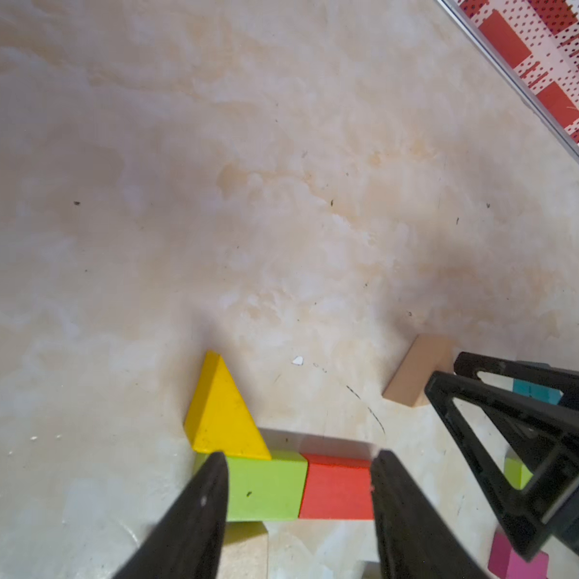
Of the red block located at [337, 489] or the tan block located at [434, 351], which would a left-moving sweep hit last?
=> The red block
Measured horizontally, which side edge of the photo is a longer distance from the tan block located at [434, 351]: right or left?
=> Left
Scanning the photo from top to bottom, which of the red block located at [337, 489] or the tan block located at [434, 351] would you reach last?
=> The red block
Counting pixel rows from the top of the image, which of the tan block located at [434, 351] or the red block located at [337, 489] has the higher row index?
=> The red block
